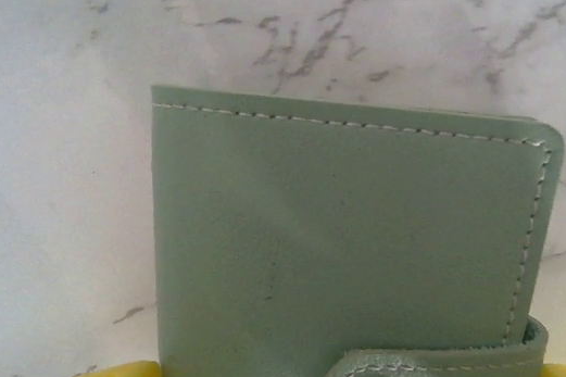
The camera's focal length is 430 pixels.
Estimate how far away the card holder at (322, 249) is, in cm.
7.9
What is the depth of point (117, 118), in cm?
9.2
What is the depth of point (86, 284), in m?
0.101
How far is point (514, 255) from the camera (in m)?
0.074
